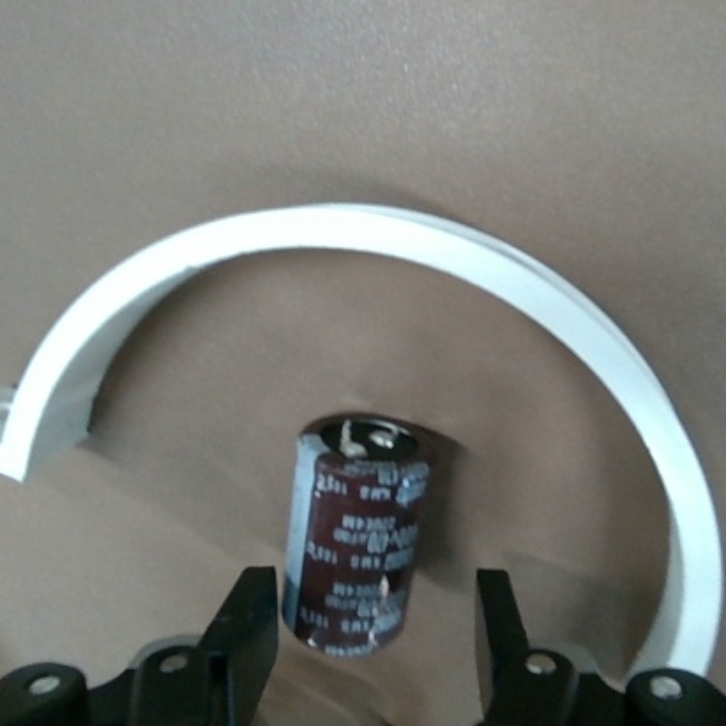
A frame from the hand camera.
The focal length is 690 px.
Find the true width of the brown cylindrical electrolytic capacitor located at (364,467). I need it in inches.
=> 1.0 inches
